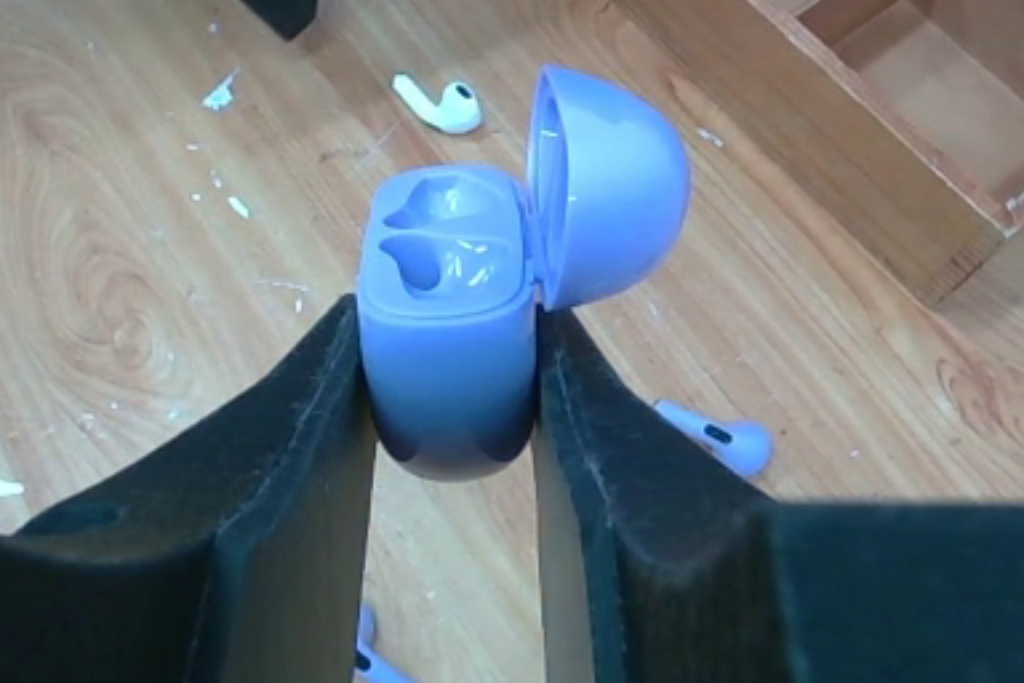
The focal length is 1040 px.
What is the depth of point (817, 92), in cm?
30.5
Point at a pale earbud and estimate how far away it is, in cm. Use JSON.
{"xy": [388, 676], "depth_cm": 24.5}
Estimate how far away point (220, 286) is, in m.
0.302
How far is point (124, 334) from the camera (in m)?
0.292
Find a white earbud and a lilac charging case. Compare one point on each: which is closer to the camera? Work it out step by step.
White earbud: pixel (452, 116), depth: about 32.9 cm
Lilac charging case: pixel (470, 249), depth: about 12.2 cm
Depths: 12.2 < 32.9
Closer: lilac charging case
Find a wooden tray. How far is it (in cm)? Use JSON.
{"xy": [940, 52], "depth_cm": 36.2}
